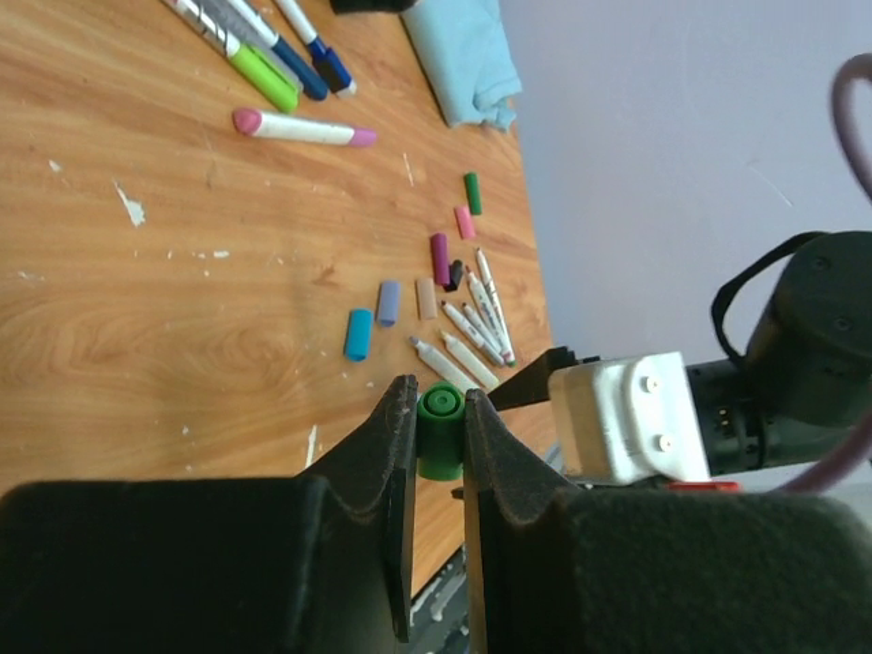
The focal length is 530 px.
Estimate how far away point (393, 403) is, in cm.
12.4
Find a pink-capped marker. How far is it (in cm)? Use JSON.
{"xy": [252, 123], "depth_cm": 25.4}
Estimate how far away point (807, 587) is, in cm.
3.0
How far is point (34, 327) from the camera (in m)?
0.164
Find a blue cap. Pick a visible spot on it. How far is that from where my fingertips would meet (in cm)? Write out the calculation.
Where the fingertips would meet: at (441, 398), depth ≈ 14.9 cm
Blue cap: at (359, 334), depth ≈ 31.1 cm
Ahead = object depth - fingertip depth = 31.1 - 14.9 = 16.2 cm
Right of the fingertips ≈ -4.9 cm
Down from the fingertips ≈ -1.7 cm
Total distance = √(ahead² + right² + down²) = √(16.2² + (-4.9)² + (-1.7)²) = 17.0 cm
